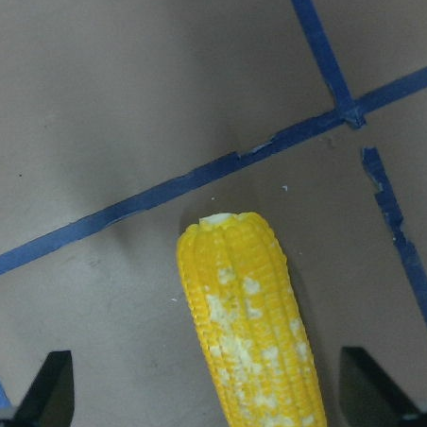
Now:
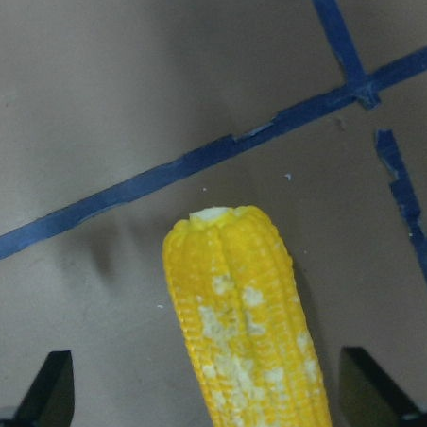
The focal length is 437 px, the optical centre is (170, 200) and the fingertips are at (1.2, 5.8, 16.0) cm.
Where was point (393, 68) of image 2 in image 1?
[377, 94]
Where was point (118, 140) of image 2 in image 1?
[139, 157]
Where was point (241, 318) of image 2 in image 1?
[241, 304]
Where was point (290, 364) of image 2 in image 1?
[284, 344]
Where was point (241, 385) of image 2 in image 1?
[242, 362]
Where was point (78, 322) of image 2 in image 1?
[103, 313]
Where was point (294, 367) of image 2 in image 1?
[287, 347]
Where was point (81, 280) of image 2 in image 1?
[107, 276]
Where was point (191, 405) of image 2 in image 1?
[201, 387]
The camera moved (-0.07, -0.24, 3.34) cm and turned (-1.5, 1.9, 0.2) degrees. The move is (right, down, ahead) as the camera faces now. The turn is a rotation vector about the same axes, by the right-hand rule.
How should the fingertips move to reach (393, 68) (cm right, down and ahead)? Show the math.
Match in image 1: (377, 94)
Lens distortion: small
Without the rotation = (377, 94) rotated by (1.5, -1.9, -0.2) degrees = (360, 83)
Parallax in x = 360 − 393 = -33 px
Pixels from centre = 360 − 170 = 190 px
Depth = (focal length × move right − pixels from centre × move ahead) ÷ parallax = (437 × (-0.07) − 190 × 3.34) ÷ (-33) = (-30.59 − 634.6) ÷ (-33) = -665.19 ÷ (-33) = 20.2 cm
Right of the camera = (x − centre x) × depth ÷ focal length = (393 − 170) × 20.2 ÷ 437 = 10.3 cm
Down from the camera = (y − centre y) × depth ÷ focal length = (68 − 200) × 20.2 ÷ 437 = -6.1 cm
Offset = (right, down, depth) − fingertips = (10.3, -6.1, 20.2) − (1.2, 5.8, 16.0) = (9.1, -11.9, 4.2) cm
Would the fingertips close on that exact spot? no
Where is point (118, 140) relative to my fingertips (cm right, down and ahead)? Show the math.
Match in image 1: (139, 157)
Lens distortion: small
Without the rotation = (139, 157) rotated by (1.5, -1.9, -0.2) degrees = (124, 145)
Parallax in x = 124 − 118 = 6 px, too small to triangulate
Depth by eye ≈ 19.8 cm
Right of the camera = (x − centre x) × depth ÷ focal length = (118 − 170) × 19.8 ÷ 437 = -2.4 cm
Down from the camera = (y − centre y) × depth ÷ focal length = (140 − 200) × 19.8 ÷ 437 = -2.7 cm
Offset = (right, down, depth) − fingertips = (-2.4, -2.7, 19.8) − (1.2, 5.8, 16.0) = (-3.6, -8.5, 3.8) cm
Would the fingertips close on that exact spot? no
